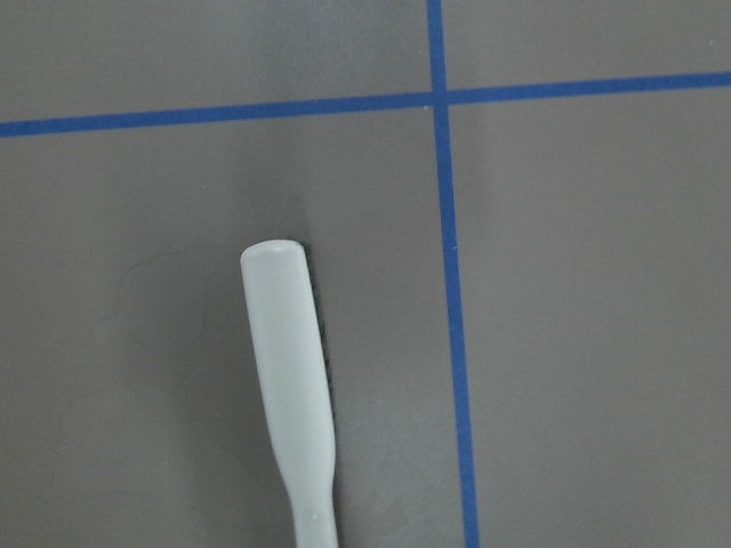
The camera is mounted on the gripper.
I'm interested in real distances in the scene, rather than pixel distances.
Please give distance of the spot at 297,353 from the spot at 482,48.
about 238 mm

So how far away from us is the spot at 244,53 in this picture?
about 357 mm

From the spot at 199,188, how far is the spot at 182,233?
about 32 mm

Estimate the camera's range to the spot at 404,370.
about 361 mm

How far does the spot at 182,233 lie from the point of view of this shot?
about 359 mm

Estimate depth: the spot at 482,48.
about 358 mm

